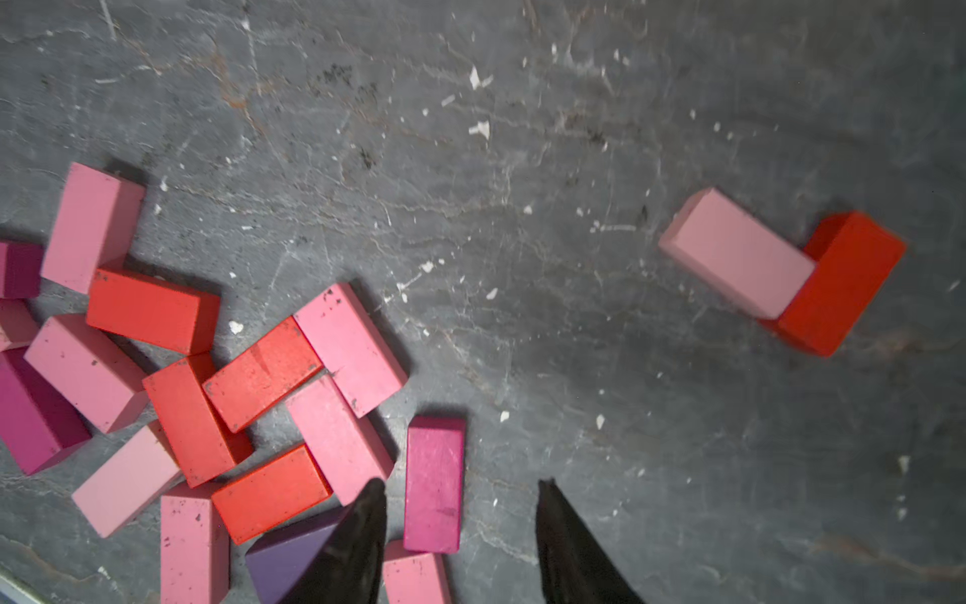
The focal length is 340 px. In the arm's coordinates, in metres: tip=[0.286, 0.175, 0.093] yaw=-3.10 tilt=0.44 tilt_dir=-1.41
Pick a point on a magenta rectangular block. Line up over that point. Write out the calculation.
Magenta rectangular block: pixel (437, 435)
Going straight down, the gripper lands at: (476, 398)
Error right in the image ≈ -0.019 m
Error up in the image ≈ -0.013 m
Image right, in the arm's axes = (cos(yaw), sin(yaw)) = (cos(-3.10), sin(-3.10)) = (-0.999, -0.042)
Image up, in the arm's axes = (-sin(yaw), cos(yaw)) = (0.042, -0.999)
Move = error right × image right + error up × image up = -0.019 × (-0.999, -0.042) + (-0.013) × (0.042, -0.999) = (0.018, 0.014) m
Goal = tip + move = (0.286, 0.175) + (0.018, 0.014) = (0.304, 0.189) m
Distance to move = √(0.018² + 0.014²) = 0.023 m
Lined up to begin with (within 0.02 m)? 0.023 ≥ 0.02, so no
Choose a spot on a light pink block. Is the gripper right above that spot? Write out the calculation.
Light pink block: pixel (716, 240)
Going straight down, the gripper lands at: (476, 398)
Error right in the image ≈ 0.112 m
Error up in the image ≈ 0.077 m
Image right, in the arm's axes = (cos(yaw), sin(yaw)) = (cos(-3.10), sin(-3.10)) = (-0.999, -0.042)
Image up, in the arm's axes = (-sin(yaw), cos(yaw)) = (0.042, -0.999)
Move = error right × image right + error up × image up = 0.112 × (-0.999, -0.042) + 0.077 × (0.042, -0.999) = (-0.109, -0.082) m
Goal = tip + move = (0.286, 0.175) + (-0.109, -0.082) = (0.177, 0.093) m
Distance to move = √((-0.109)² + (-0.082)²) = 0.136 m
Lined up (within 0.02 m)? 0.136 ≥ 0.02, so no
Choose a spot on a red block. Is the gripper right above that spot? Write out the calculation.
Red block: pixel (209, 449)
Going straight down, the gripper lands at: (476, 398)
Error right in the image ≈ -0.141 m
Error up in the image ≈ -0.025 m
Image right, in the arm's axes = (cos(yaw), sin(yaw)) = (cos(-3.10), sin(-3.10)) = (-0.999, -0.042)
Image up, in the arm's axes = (-sin(yaw), cos(yaw)) = (0.042, -0.999)
Move = error right × image right + error up × image up = -0.141 × (-0.999, -0.042) + (-0.025) × (0.042, -0.999) = (0.140, 0.031) m
Goal = tip + move = (0.286, 0.175) + (0.140, 0.031) = (0.426, 0.206) m
Distance to move = √(0.140² + 0.031²) = 0.143 m
Lined up (within 0.02 m)? 0.143 ≥ 0.02, so no
